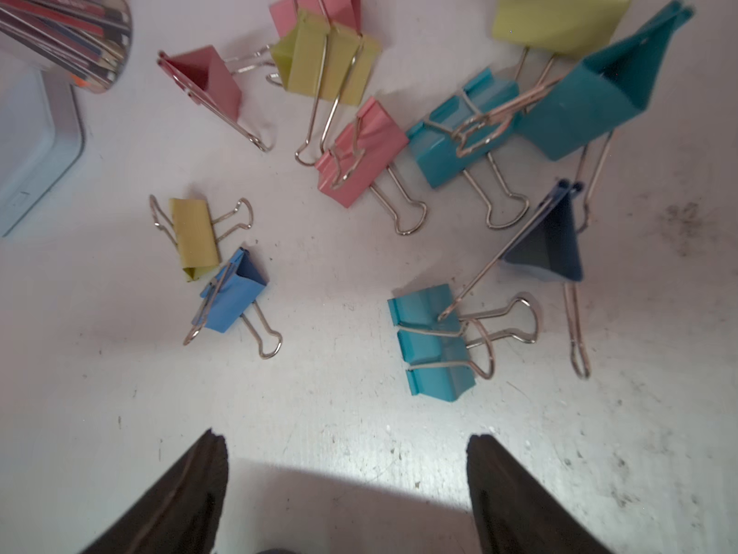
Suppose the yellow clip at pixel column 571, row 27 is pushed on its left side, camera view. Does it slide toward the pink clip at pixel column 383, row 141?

no

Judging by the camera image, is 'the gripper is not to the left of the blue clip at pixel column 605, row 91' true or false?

false

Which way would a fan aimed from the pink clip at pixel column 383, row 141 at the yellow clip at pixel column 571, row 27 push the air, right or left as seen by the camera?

right

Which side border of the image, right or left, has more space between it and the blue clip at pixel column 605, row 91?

left

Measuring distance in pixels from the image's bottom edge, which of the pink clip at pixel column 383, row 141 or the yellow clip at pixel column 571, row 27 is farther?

the yellow clip

